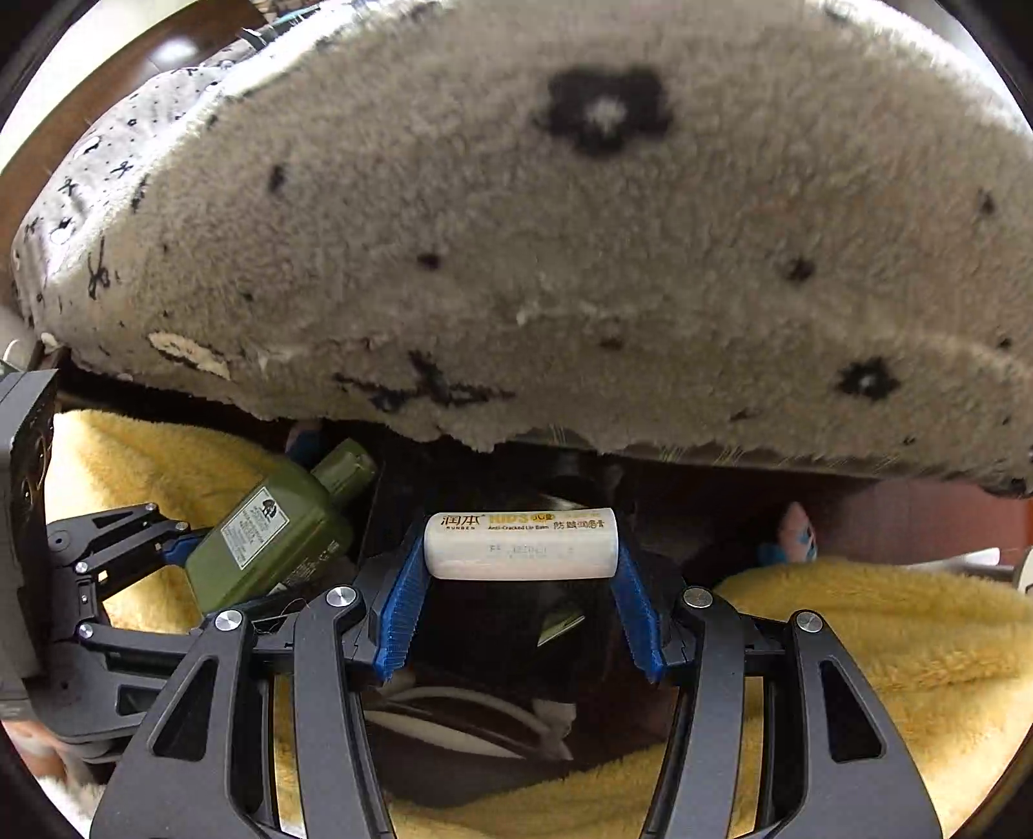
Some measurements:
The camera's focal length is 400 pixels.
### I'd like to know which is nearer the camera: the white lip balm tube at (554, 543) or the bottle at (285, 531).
the white lip balm tube

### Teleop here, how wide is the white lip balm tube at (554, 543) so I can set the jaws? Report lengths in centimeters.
1.9 centimeters

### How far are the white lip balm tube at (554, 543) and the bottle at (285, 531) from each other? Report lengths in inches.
4.2 inches

